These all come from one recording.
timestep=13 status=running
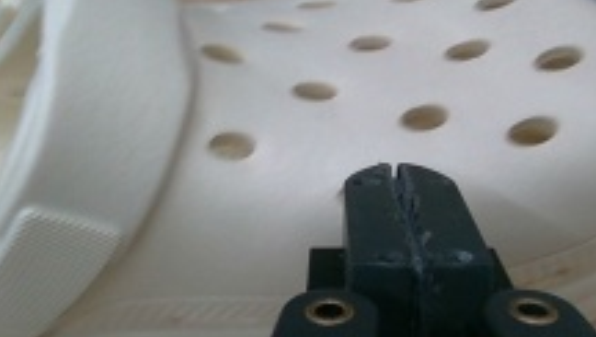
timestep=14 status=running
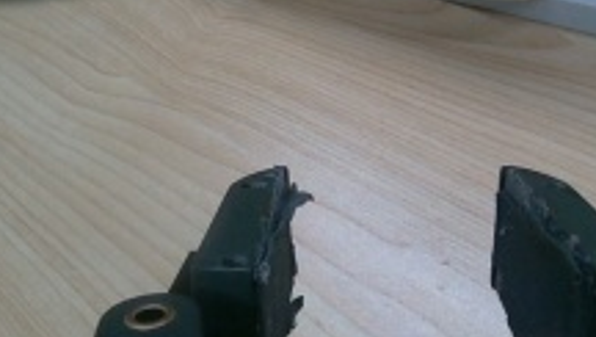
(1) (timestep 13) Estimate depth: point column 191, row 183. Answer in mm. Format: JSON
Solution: {"result_mm": 112}
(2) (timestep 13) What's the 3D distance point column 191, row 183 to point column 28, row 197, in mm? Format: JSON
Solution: {"result_mm": 27}
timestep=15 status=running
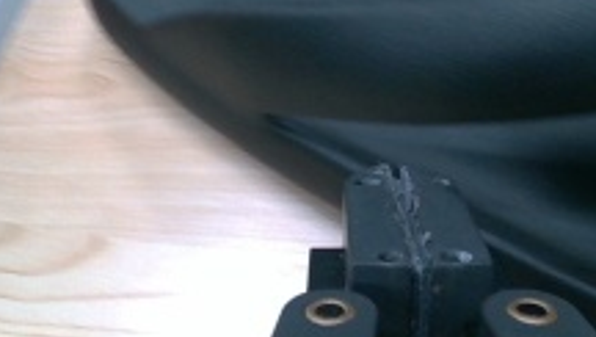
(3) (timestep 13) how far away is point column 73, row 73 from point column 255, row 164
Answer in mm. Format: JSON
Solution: {"result_mm": 35}
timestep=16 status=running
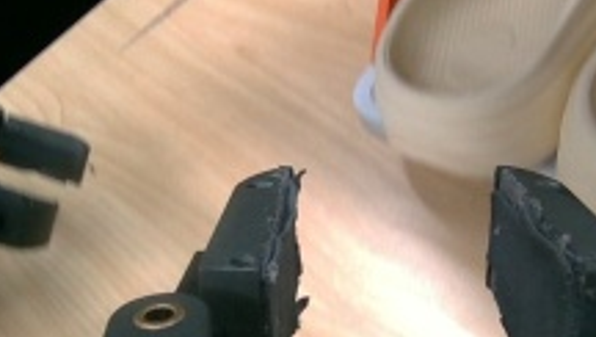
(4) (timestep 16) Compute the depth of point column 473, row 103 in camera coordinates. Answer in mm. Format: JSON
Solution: {"result_mm": 215}
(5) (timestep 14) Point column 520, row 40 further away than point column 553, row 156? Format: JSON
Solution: {"result": true}
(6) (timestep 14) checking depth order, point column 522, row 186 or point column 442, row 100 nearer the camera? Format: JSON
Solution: {"result": "point column 522, row 186"}
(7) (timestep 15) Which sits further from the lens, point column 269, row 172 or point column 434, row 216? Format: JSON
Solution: {"result": "point column 269, row 172"}
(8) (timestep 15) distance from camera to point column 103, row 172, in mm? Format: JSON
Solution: {"result_mm": 199}
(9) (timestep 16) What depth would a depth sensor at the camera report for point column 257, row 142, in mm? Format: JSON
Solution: {"result_mm": 335}
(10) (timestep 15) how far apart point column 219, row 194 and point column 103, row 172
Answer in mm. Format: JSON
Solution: {"result_mm": 44}
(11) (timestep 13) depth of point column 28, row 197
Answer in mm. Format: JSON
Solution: {"result_mm": 101}
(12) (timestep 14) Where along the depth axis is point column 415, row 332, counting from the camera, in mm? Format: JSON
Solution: {"result_mm": 163}
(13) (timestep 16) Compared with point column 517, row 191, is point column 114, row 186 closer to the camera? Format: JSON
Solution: {"result": false}
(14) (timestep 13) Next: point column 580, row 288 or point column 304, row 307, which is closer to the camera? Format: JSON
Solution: {"result": "point column 304, row 307"}
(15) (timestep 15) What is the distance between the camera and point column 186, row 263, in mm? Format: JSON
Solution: {"result_mm": 172}
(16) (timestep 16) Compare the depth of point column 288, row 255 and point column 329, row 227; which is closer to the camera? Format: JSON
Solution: {"result": "point column 288, row 255"}
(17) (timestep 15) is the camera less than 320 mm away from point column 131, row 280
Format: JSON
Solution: {"result": true}
